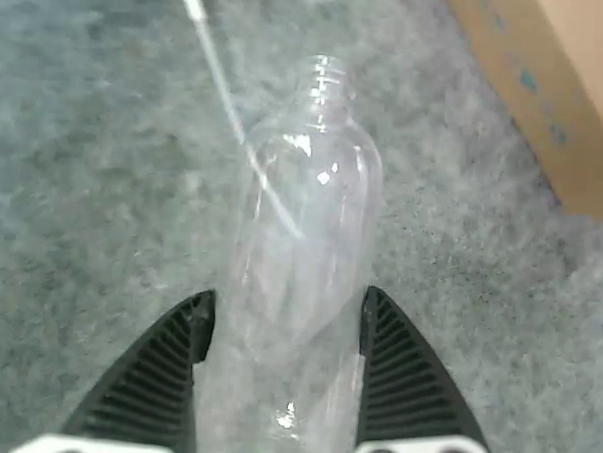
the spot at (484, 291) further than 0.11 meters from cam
yes

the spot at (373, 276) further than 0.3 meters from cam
no

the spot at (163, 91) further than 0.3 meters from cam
no

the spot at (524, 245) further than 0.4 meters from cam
no

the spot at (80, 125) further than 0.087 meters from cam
yes

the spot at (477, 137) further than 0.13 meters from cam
yes

